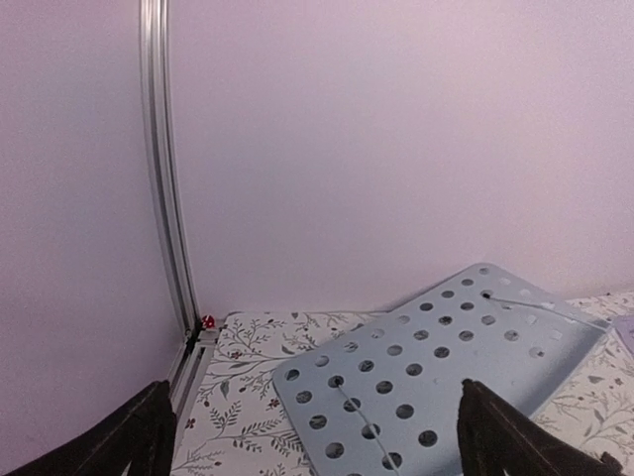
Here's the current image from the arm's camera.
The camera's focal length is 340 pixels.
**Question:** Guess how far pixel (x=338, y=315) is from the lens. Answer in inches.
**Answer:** I'd estimate 21.6 inches.

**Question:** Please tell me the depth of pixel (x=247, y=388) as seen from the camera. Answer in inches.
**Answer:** Approximately 15.8 inches.

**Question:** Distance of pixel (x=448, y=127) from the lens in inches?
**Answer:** The depth is 17.7 inches.

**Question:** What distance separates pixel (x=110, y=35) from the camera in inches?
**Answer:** About 11.7 inches from the camera.

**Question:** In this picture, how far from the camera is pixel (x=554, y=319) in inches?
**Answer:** Approximately 14.3 inches.

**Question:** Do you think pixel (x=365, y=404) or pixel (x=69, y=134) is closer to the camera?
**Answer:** Pixel (x=69, y=134).

